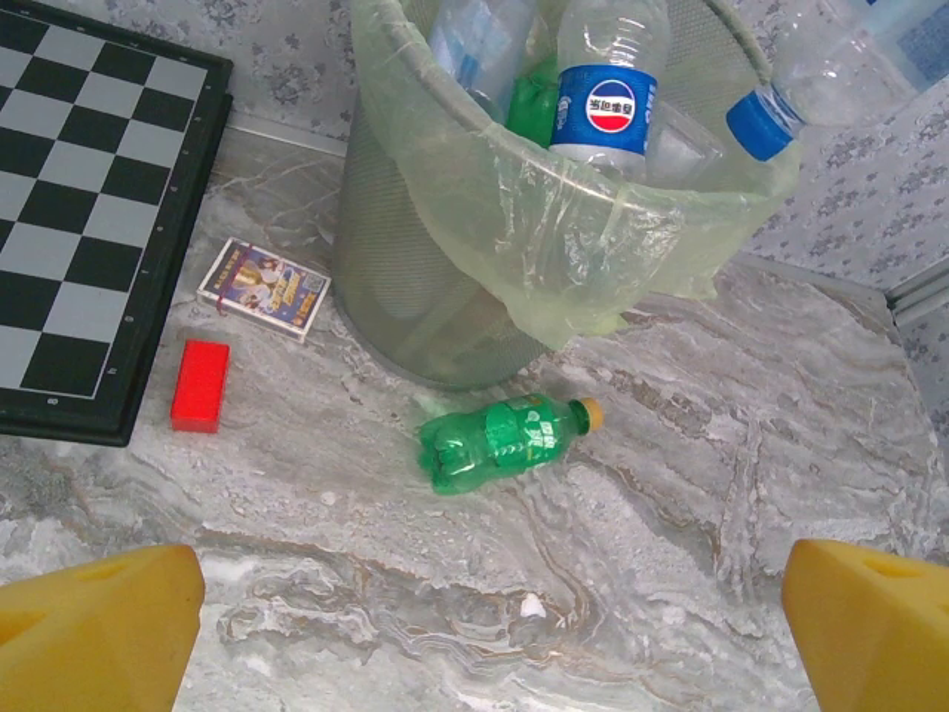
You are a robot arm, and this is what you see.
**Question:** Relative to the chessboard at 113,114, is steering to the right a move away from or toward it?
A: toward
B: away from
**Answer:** B

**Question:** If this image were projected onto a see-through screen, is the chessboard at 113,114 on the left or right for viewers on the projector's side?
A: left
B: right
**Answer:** A

